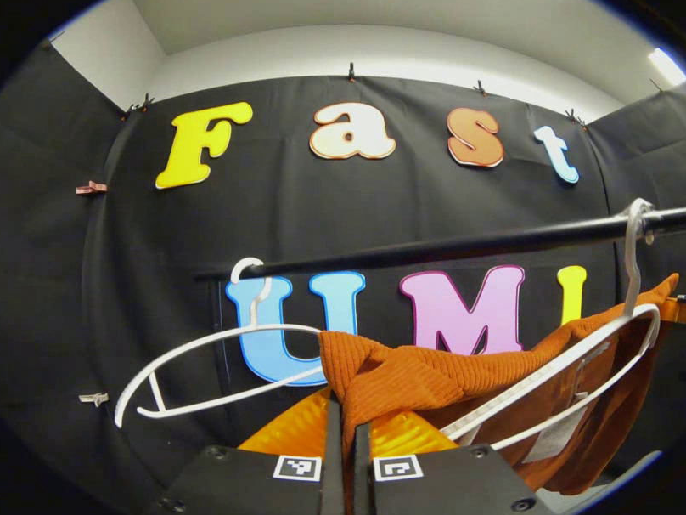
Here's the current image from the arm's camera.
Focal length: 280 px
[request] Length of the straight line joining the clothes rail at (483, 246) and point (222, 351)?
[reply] 39.7 centimeters
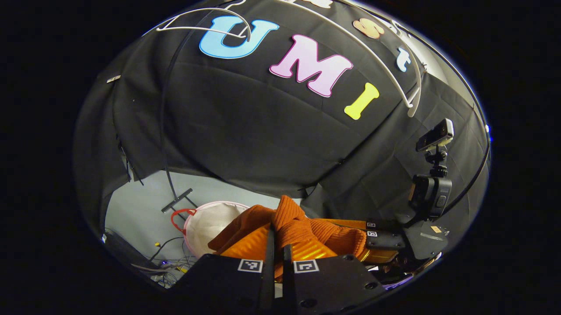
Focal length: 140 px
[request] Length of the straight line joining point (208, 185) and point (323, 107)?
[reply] 100.6 centimeters
